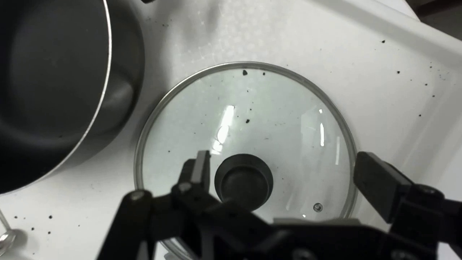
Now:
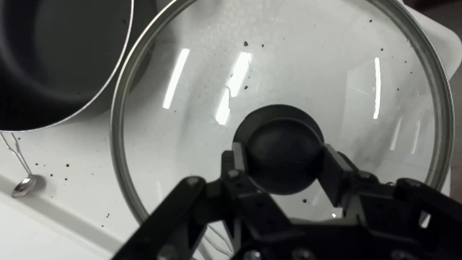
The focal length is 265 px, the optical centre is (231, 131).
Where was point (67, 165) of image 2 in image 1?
[50, 217]
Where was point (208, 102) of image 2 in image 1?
[207, 139]
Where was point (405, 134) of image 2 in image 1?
[434, 166]
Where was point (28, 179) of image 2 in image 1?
[6, 235]
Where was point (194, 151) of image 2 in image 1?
hidden
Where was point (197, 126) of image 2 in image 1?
hidden
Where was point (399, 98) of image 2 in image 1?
[425, 125]
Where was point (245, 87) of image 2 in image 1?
[248, 121]
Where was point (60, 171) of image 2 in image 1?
[43, 224]
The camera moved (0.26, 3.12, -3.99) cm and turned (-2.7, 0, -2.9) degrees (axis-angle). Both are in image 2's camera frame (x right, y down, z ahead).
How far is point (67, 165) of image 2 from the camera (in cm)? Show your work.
Same point in image 1: (50, 217)
Lens distortion: small
With the camera's turn undone = (50, 217) rotated by (2.7, 0, 2.9) degrees = (49, 194)
Shift in y = 194 − 165 = 29 px
Pixels from centre = 194 − 131 = 63 px
Depth = (focal length × move down − pixels from centre × move ahead) ÷ shift = (265 × 3.12 − 63 × (-3.99)) ÷ 29 = (826.8 − (-251.37)) ÷ 29 = 1078.17 ÷ 29 = 37.2 cm
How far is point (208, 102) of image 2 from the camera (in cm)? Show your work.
Same point in image 1: (207, 139)
Lens distortion: small
With the camera's turn undone = (207, 139) rotated by (2.7, 0, 2.9) degrees = (207, 125)
Shift in y = 125 − 102 = 23 px
Pixels from centre = 125 − 131 = -6 px
Depth = (focal length × move down − pixels from centre × move ahead) ÷ shift = (265 × 3.12 − (-6) × (-3.99)) ÷ 23 = (826.8 − 23.94) ÷ 23 = 802.86 ÷ 23 = 34.9 cm
